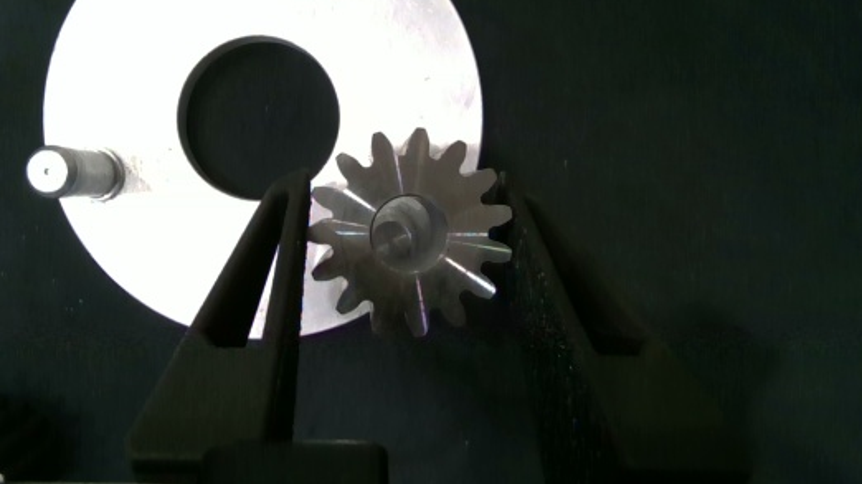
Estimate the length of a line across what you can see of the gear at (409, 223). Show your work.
Actual span ≈ 3.9 cm
Edge pixels: (406, 322), (413, 132)
Span in pixels = √((413 - 406)² + (322 - 132)²) = 190 px
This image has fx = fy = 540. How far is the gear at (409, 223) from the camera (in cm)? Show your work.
Distance from the camera = focal length × actual span / span in pixels = 540 × 3.9 / 190 = 11.1 cm
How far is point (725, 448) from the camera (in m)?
0.064
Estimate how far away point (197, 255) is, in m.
0.167
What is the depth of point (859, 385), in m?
0.169
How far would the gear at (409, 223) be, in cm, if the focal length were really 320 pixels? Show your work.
Distance from the camera = focal length × actual span / span in pixels = 320 × 3.9 / 190 = 6.6 cm
